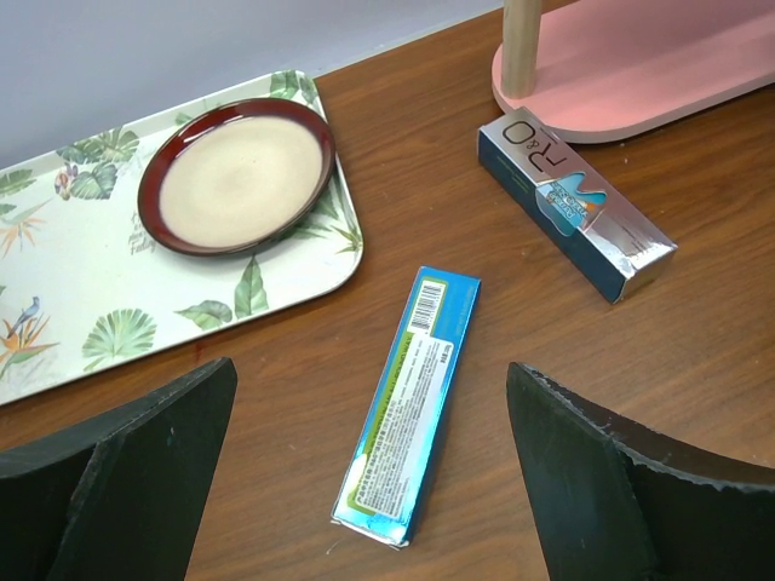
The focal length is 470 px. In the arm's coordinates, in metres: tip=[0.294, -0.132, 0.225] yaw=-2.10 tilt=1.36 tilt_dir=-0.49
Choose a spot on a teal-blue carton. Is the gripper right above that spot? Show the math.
Teal-blue carton: at (385, 487)
Going straight down, the gripper lands at: (438, 473)
Error right in the image ~ -0.031 m
Error up in the image ~ -0.011 m
Image right, in the arm's axes = (cos(yaw), sin(yaw)) = (cos(-2.10), sin(-2.10)) = (-0.505, -0.863)
Image up, in the arm's axes = (-sin(yaw), cos(yaw)) = (0.863, -0.505)
Move = error right * image right + error up * image up = -0.031 * (-0.505, -0.863) + (-0.011) * (0.863, -0.505) = (0.006, 0.032) m
Target = tip + move = (0.294, -0.132) + (0.006, 0.032) = (0.300, -0.100) m
Length of the move = sqrt(0.006**2 + 0.032**2) = 0.033 m
Lined up (within 0.02 m)? 0.033 >= 0.02, so no
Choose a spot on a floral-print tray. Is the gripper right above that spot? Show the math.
Floral-print tray: at (95, 297)
Going straight down, the gripper lands at: (438, 473)
Error right in the image ~ -0.322 m
Error up in the image ~ 0.170 m
Image right, in the arm's axes = (cos(yaw), sin(yaw)) = (cos(-2.10), sin(-2.10)) = (-0.505, -0.863)
Image up, in the arm's axes = (-sin(yaw), cos(yaw)) = (0.863, -0.505)
Move = error right * image right + error up * image up = -0.322 * (-0.505, -0.863) + 0.170 * (0.863, -0.505) = (0.309, 0.192) m
Target = tip + move = (0.294, -0.132) + (0.309, 0.192) = (0.603, 0.060) m
Length of the move = sqrt(0.309**2 + 0.192**2) = 0.364 m
Lined up (within 0.02 m)? 0.364 >= 0.02, so no
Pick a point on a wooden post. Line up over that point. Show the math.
Wooden post: at (526, 30)
Going straight down, the gripper lands at: (438, 473)
Error right in the image ~ 0.101 m
Error up in the image ~ 0.329 m
Image right, in the arm's axes = (cos(yaw), sin(yaw)) = (cos(-2.10), sin(-2.10)) = (-0.505, -0.863)
Image up, in the arm's axes = (-sin(yaw), cos(yaw)) = (0.863, -0.505)
Move = error right * image right + error up * image up = 0.101 * (-0.505, -0.863) + 0.329 * (0.863, -0.505) = (0.233, -0.253) m
Target = tip + move = (0.294, -0.132) + (0.233, -0.253) = (0.527, -0.385) m
Length of the move = sqrt(0.233**2 + (-0.253)**2) = 0.344 m
Lined up to begin with (within 0.02 m)? 0.344 >= 0.02, so no
